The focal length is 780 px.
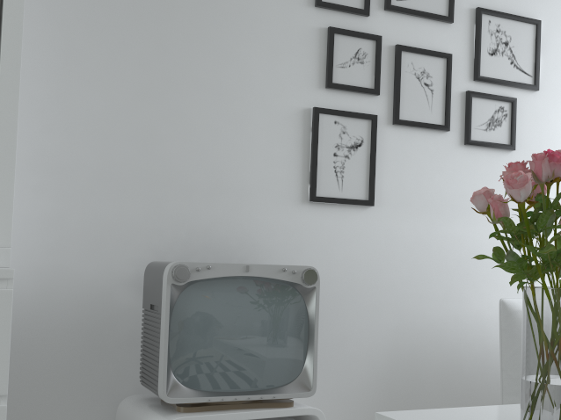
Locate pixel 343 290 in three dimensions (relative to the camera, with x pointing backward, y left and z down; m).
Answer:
(-2.54, -0.21, 0.26)

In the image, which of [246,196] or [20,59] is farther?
[246,196]

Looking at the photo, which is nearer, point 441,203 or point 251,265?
point 251,265

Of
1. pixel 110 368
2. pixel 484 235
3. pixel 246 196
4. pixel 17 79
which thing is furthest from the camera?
pixel 484 235

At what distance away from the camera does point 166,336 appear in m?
1.92

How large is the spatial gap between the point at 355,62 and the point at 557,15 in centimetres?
92

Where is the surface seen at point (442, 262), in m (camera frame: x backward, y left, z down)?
(-2.69, -0.57, 0.18)

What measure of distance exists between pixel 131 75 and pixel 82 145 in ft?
0.83

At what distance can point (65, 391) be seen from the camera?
7.22ft

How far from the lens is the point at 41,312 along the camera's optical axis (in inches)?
86.1

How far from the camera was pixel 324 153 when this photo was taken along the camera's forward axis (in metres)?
2.53

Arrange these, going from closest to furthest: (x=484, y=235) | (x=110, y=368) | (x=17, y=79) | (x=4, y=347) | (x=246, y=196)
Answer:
(x=4, y=347), (x=17, y=79), (x=110, y=368), (x=246, y=196), (x=484, y=235)

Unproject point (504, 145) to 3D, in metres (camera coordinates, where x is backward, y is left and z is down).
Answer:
(-2.80, -0.81, -0.24)

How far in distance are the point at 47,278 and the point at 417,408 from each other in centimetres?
129

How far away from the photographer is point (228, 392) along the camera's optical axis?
78.3 inches

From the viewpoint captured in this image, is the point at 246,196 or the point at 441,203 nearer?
the point at 246,196

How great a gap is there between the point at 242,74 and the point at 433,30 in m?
0.74

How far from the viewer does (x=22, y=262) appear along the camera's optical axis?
2176 mm

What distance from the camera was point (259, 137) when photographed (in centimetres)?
246

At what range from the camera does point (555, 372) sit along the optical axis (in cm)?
151

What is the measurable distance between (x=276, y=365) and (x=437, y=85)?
3.98ft

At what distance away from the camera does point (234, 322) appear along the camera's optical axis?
1994 mm

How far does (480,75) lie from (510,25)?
0.79 ft
